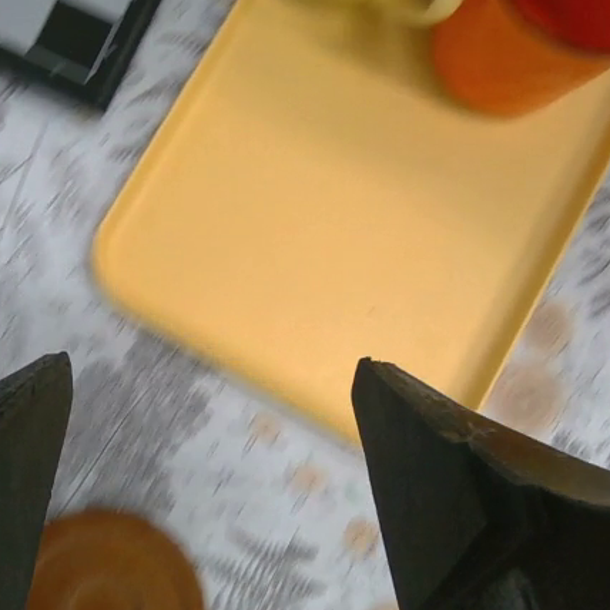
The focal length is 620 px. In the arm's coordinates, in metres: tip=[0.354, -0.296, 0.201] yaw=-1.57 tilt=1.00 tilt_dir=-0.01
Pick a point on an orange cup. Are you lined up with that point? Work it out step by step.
Orange cup: at (513, 63)
Where the gripper would land, going straight down: (213, 375)
Offset right in the image: about 0.139 m
Offset up in the image: about 0.144 m
Image right, in the arm's axes = (cos(yaw), sin(yaw)) = (cos(-1.57), sin(-1.57)) = (0.001, -1.000)
Image up, in the arm's axes = (-sin(yaw), cos(yaw)) = (1.000, 0.001)
Move = offset right * image right + offset up * image up = 0.139 * (0.001, -1.000) + 0.144 * (1.000, 0.001) = (0.144, -0.139) m
Goal = tip + move = (0.354, -0.296) + (0.144, -0.139) = (0.498, -0.435) m
Length of the move = sqrt(0.144^2 + (-0.139)^2) = 0.200 m
Lined up (within 0.02 m)? 0.200 >= 0.02, so no
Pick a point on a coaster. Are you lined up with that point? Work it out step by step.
Coaster: at (114, 576)
Where the gripper would land, going straight down: (213, 375)
Offset right in the image: about -0.051 m
Offset up in the image: about -0.103 m
Image right, in the arm's axes = (cos(yaw), sin(yaw)) = (cos(-1.57), sin(-1.57)) = (0.001, -1.000)
Image up, in the arm's axes = (-sin(yaw), cos(yaw)) = (1.000, 0.001)
Move = offset right * image right + offset up * image up = -0.051 * (0.001, -1.000) + (-0.103) * (1.000, 0.001) = (-0.103, 0.051) m
Goal = tip + move = (0.354, -0.296) + (-0.103, 0.051) = (0.251, -0.245) m
Length of the move = sqrt((-0.103)^2 + 0.051^2) = 0.115 m
Lined up (within 0.02 m)? 0.115 >= 0.02, so no
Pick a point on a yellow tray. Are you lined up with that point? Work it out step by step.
Yellow tray: at (337, 227)
Where the gripper would land, going straight down: (213, 375)
Offset right in the image: about 0.067 m
Offset up in the image: about 0.081 m
Image right, in the arm's axes = (cos(yaw), sin(yaw)) = (cos(-1.57), sin(-1.57)) = (0.001, -1.000)
Image up, in the arm's axes = (-sin(yaw), cos(yaw)) = (1.000, 0.001)
Move = offset right * image right + offset up * image up = 0.067 * (0.001, -1.000) + 0.081 * (1.000, 0.001) = (0.081, -0.067) m
Goal = tip + move = (0.354, -0.296) + (0.081, -0.067) = (0.435, -0.363) m
Length of the move = sqrt(0.081^2 + (-0.067)^2) = 0.105 m
Lined up (within 0.02 m)? 0.105 >= 0.02, so no
